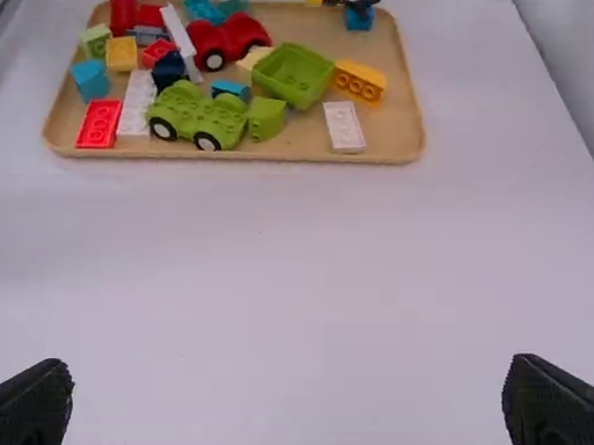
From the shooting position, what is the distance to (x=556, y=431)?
0.080 meters

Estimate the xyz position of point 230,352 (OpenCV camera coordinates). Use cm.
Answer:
(-5.0, 9.7, 33.8)

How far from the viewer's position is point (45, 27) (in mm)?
548

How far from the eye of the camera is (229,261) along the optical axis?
1.249 ft

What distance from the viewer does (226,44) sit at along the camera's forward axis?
0.501m

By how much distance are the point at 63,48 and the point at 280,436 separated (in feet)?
1.613

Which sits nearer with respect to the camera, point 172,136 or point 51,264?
point 51,264

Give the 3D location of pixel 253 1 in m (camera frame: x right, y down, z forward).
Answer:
(-0.057, -0.287, 0.583)

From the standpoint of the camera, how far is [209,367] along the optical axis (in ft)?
1.084

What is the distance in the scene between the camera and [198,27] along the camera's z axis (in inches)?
19.87

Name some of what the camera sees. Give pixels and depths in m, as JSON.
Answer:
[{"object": "parts tray", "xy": [397, 124], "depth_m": 0.480}]

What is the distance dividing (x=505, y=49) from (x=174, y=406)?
1.831ft

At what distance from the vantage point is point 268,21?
1.878 ft

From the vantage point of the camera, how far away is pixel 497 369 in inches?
13.52

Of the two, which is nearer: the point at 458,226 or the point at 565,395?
the point at 565,395

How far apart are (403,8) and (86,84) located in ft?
1.380

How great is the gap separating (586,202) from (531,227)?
72mm

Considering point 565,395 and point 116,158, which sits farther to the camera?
point 116,158
